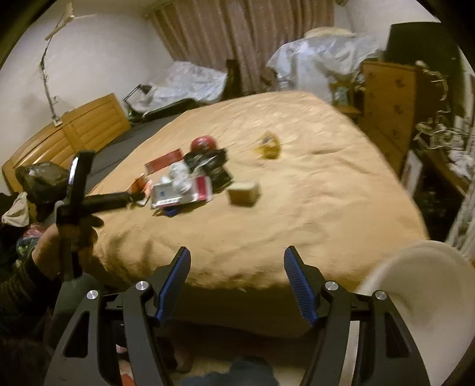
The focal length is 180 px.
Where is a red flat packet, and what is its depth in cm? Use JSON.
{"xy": [163, 162], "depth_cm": 59.2}
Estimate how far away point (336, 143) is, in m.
0.452
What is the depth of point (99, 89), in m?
1.335
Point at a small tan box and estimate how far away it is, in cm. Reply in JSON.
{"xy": [243, 193], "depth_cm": 34.5}
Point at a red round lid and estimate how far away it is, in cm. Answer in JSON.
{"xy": [203, 143], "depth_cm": 51.7}
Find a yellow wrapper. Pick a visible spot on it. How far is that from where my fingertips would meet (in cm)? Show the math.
Where the fingertips would meet: at (238, 252), depth ≈ 12.9 cm
Yellow wrapper: at (268, 147), depth ≈ 45.9 cm
Ahead = object depth - fingertip depth = 45.9 - 12.9 = 33.0 cm
Right of the fingertips ≈ 8.0 cm
Down from the fingertips ≈ -18.1 cm
Distance = √(ahead² + right² + down²) = √(33.0² + 8.0² + (-18.1)²) = 38.5 cm
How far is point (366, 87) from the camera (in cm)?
114.7
